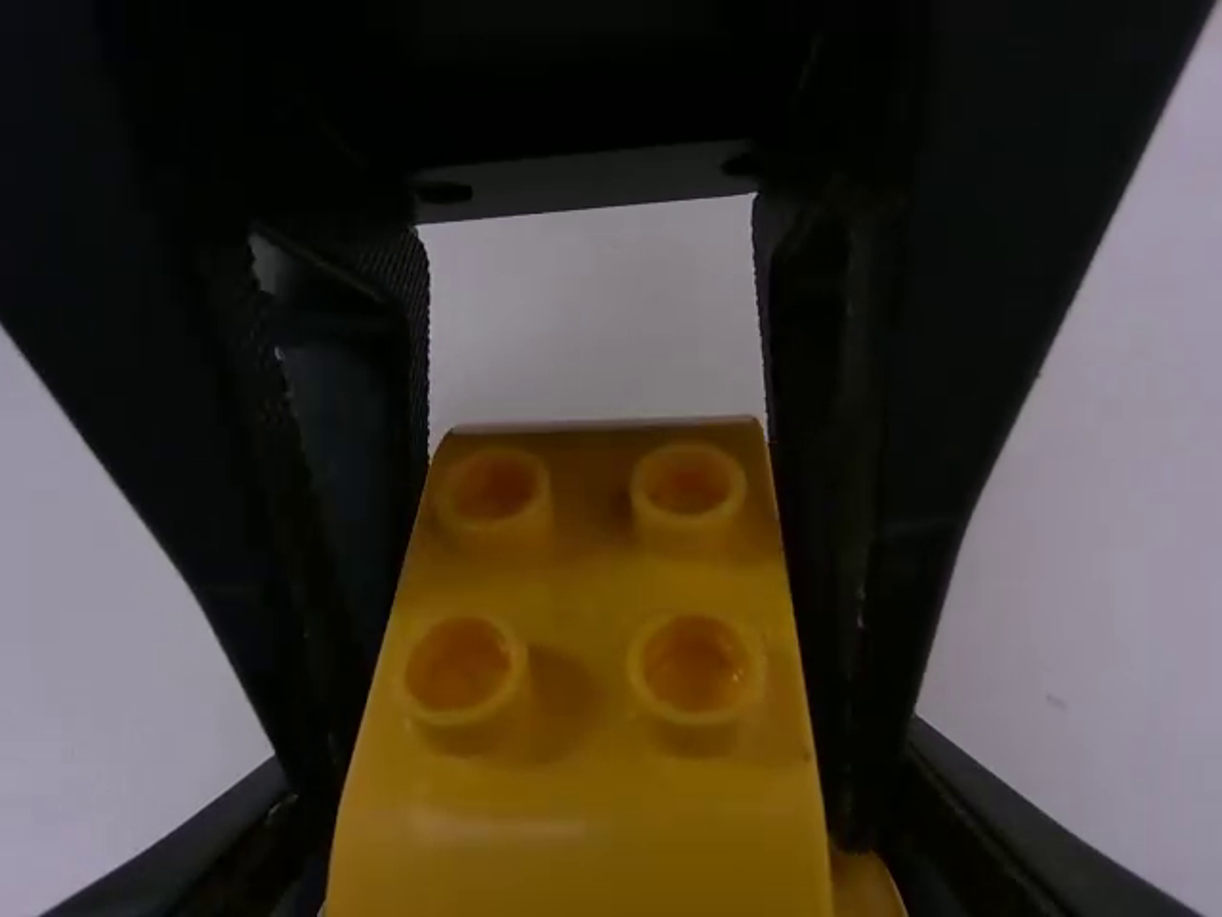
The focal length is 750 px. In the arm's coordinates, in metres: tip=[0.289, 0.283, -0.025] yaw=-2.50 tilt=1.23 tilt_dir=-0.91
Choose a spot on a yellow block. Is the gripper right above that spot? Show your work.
Yellow block: pixel (587, 744)
Going straight down, the gripper lands at: (618, 742)
Error right in the image ≈ 0.000 m
Error up in the image ≈ -0.018 m
Image right, in the arm's axes = (cos(yaw), sin(yaw)) = (cos(-2.50), sin(-2.50)) = (-0.801, -0.598)
Image up, in the arm's axes = (-sin(yaw), cos(yaw)) = (0.598, -0.801)
Move = error right * image right + error up * image up = 0.000 * (-0.801, -0.598) + (-0.018) * (0.598, -0.801) = (-0.011, 0.014) m
Target = tip + move = (0.289, 0.283) + (-0.011, 0.014) = (0.278, 0.297) m
Length of the move = sqrt((-0.011)^2 + 0.014^2) = 0.018 m
Lined up (within 0.02 m)? 0.018 < 0.02, so yes
